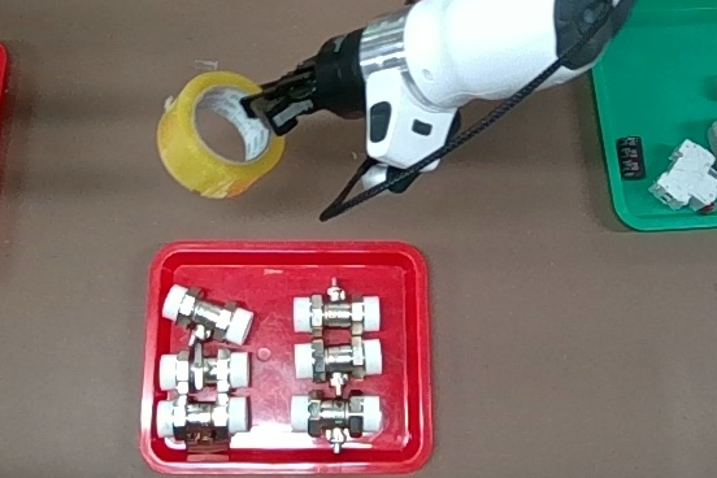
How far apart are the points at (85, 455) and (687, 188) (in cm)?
79.5
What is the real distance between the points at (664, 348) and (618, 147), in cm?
25.1
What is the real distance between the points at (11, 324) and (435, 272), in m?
0.525
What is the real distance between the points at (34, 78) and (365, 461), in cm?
64.9
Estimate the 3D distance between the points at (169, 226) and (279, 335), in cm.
19.8
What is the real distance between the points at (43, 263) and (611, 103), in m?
0.760
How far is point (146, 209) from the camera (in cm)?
108.3
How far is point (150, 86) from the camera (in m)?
1.141
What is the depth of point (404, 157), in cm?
66.4
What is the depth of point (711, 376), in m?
1.014
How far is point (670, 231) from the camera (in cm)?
105.7
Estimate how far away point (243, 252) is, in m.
1.038
